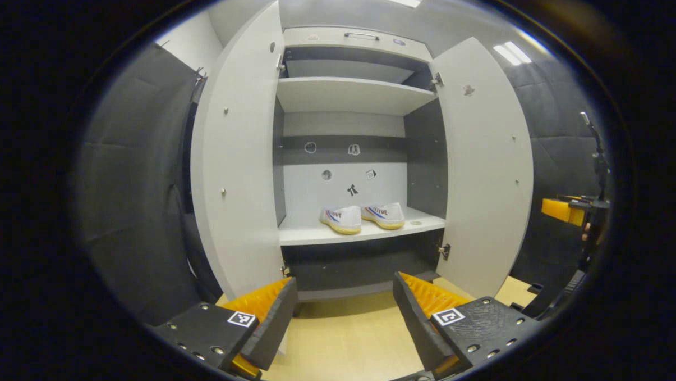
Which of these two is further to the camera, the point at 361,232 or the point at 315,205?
the point at 315,205

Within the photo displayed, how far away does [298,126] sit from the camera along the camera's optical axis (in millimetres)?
575

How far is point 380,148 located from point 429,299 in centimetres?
65.5

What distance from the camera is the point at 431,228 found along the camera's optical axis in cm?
43.6

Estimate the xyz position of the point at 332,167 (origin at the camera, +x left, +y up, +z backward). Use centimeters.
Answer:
(2.0, 9.4, -63.4)

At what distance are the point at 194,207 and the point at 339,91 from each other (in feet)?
1.588

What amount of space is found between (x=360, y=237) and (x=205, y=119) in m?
0.430

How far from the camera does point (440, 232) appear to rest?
468 millimetres

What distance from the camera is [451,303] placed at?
0.255 feet

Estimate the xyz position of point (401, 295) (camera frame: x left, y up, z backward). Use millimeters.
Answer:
(-49, -94, -112)

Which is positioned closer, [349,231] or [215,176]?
[215,176]

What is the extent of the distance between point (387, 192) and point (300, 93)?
532 millimetres

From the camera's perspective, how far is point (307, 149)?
0.597 metres

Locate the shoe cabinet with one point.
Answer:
(353,39)

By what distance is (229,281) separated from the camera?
146mm

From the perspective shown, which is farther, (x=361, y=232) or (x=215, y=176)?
(x=361, y=232)

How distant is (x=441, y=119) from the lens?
420mm

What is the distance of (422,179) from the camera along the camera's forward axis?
56.2cm
